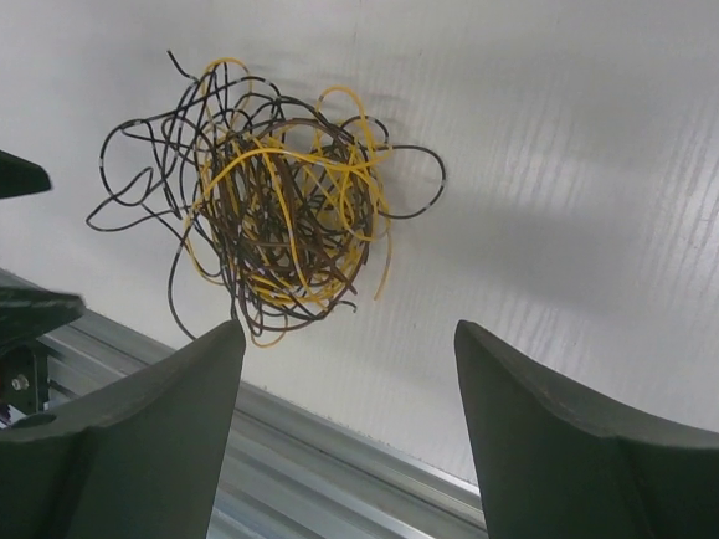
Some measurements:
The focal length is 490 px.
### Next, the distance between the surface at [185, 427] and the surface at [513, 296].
161 mm

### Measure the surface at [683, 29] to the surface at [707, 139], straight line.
41 mm

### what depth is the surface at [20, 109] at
344 mm

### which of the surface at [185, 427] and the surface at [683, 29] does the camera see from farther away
The surface at [683, 29]

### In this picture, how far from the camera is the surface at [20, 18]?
327 mm

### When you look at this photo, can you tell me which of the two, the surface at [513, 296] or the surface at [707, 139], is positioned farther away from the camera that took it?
The surface at [513, 296]

